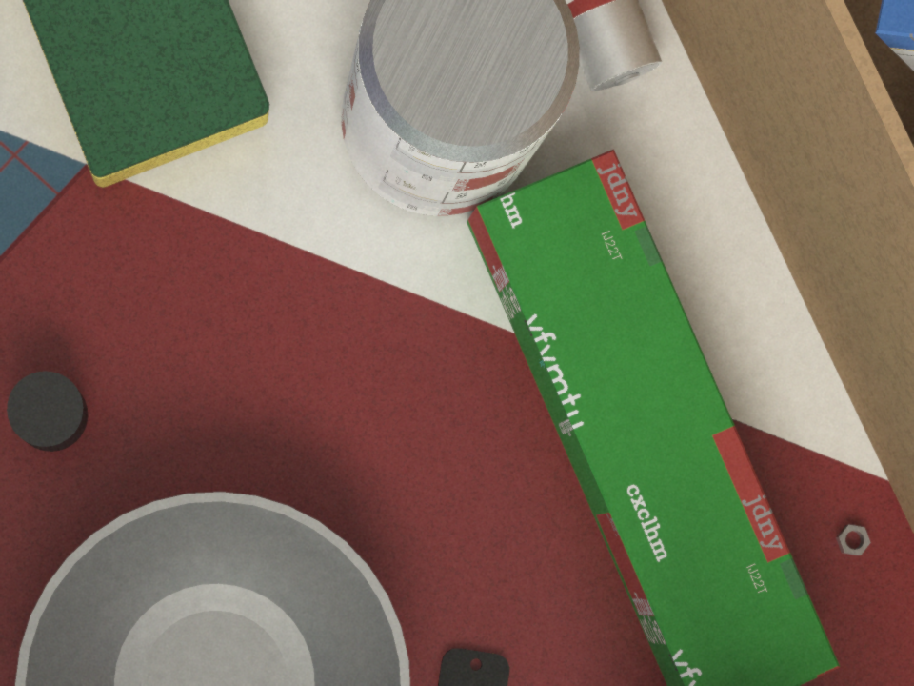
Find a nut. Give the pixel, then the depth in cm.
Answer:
(862,534), 89.4 cm

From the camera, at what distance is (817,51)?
764 mm

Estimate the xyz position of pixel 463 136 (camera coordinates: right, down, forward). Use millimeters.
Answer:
(2, -61, 773)

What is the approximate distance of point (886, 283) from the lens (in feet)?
2.623

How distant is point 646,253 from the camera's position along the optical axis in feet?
2.819

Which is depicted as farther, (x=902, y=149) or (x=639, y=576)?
(x=639, y=576)

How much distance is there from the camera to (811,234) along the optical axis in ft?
2.808

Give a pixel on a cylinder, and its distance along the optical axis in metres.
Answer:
[47,411], 0.847 metres

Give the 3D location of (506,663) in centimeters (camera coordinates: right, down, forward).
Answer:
(1.6, 10.7, 88.0)

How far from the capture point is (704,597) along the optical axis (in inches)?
33.48

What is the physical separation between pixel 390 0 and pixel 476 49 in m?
0.029

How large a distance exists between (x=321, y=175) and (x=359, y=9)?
5.9cm

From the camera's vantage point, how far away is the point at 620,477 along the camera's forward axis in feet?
2.794

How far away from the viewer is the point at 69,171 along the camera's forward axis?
1541 mm

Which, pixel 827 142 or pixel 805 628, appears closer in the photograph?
pixel 827 142

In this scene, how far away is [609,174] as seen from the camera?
860 mm

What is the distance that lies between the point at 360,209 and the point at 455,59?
0.127 m

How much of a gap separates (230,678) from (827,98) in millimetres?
277

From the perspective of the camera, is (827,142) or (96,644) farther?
(96,644)
